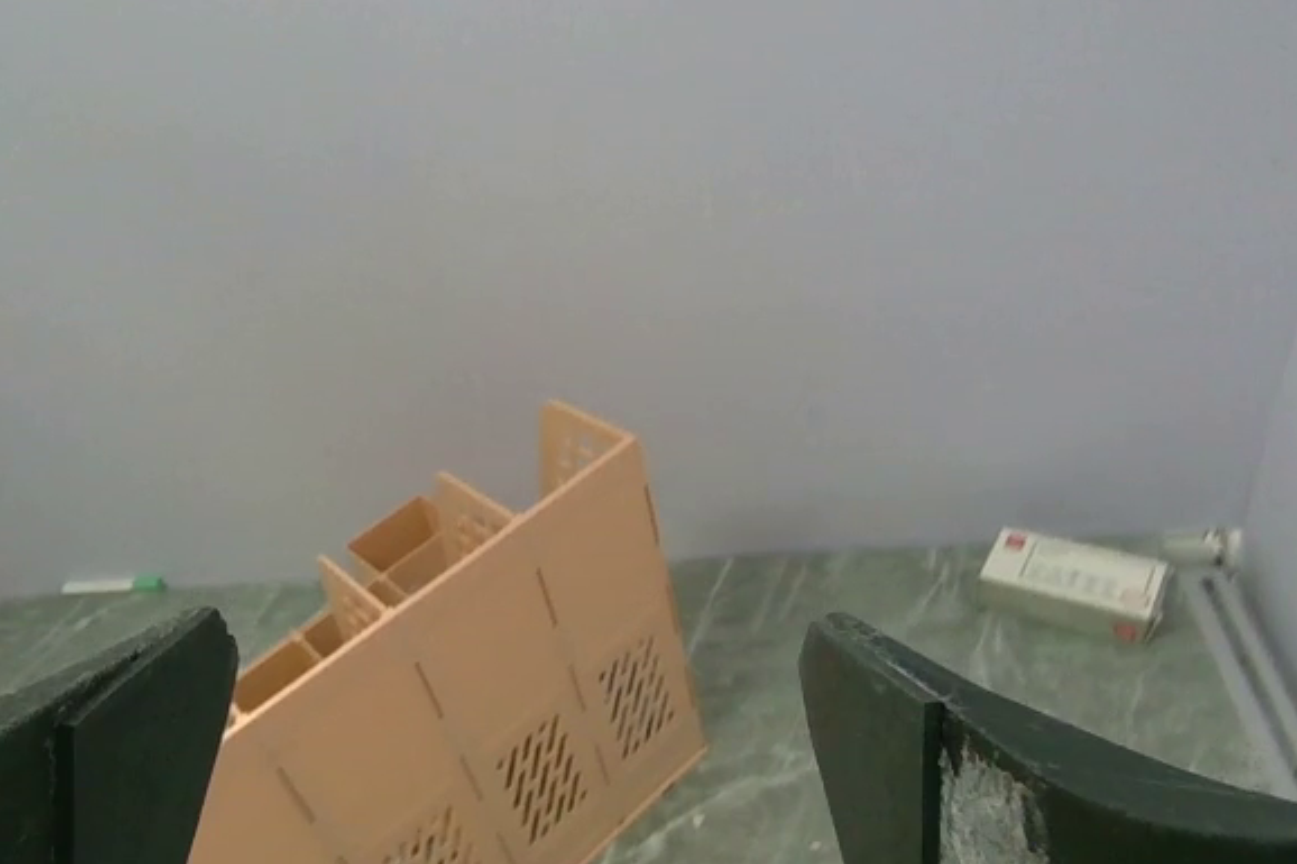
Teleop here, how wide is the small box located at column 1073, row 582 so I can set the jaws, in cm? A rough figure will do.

6

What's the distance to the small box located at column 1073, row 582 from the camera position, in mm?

685

